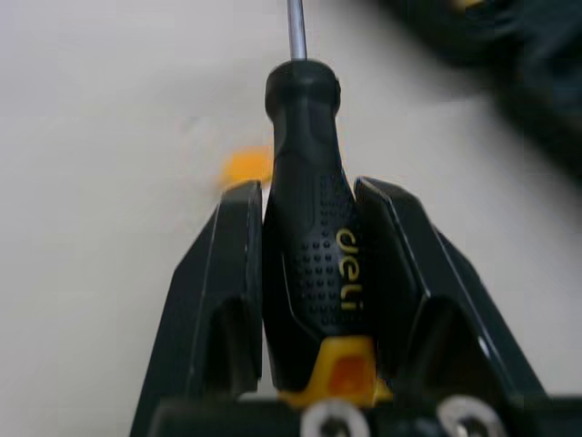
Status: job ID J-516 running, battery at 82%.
1. distance from camera to the spot at pixel column 309, row 76 (centimeters)?
9.2 cm
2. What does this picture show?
It shows a close view of a hand tool held between the two black jaws of a gripper over a light surface.
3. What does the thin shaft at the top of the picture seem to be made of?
Shiny metal
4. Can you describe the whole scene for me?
A black gripper holds a dark-handled screwdriver between its two jaws, above a pale, plain surface. The handle has yellow lettering and a yellow-orange end. In the blurry background there is a small orange patch and some dark shapes at the upper right.
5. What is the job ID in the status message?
The job ID is J-516.
